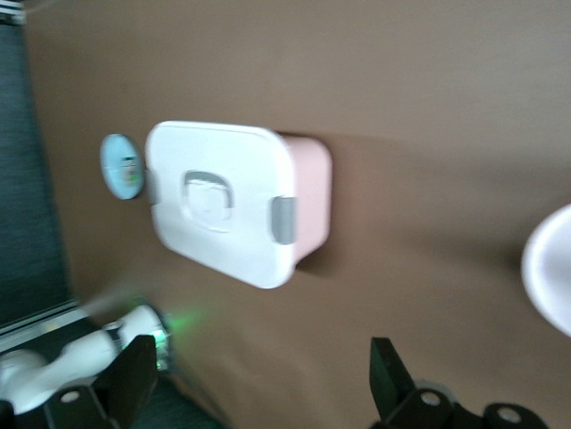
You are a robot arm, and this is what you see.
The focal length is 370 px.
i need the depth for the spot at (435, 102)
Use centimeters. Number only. 47.5
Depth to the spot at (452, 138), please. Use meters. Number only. 0.472
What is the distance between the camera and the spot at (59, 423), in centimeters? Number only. 9.6
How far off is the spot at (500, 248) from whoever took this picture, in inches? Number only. 18.3
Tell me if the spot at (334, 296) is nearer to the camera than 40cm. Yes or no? No
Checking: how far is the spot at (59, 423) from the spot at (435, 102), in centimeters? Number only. 50.2
